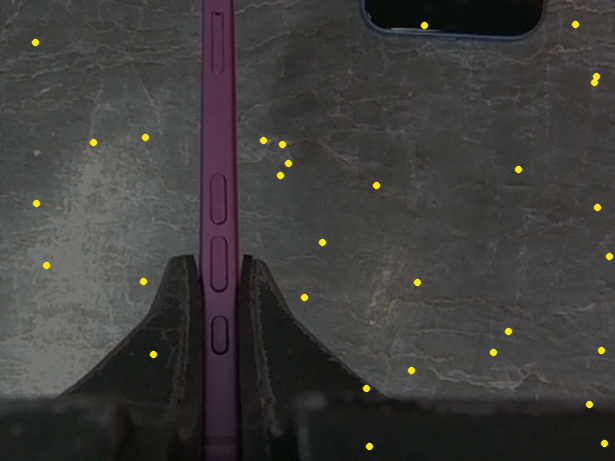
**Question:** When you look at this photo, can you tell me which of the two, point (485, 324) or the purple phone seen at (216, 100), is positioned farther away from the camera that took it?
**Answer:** Point (485, 324)

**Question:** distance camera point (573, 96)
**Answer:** Around 0.280 m

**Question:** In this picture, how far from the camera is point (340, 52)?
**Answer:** Around 0.277 m

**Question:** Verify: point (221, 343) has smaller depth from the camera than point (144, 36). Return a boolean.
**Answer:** True

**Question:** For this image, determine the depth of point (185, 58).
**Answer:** Around 0.277 m

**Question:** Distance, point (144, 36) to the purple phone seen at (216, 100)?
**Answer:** Around 0.148 m

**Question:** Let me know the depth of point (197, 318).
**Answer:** Around 0.106 m

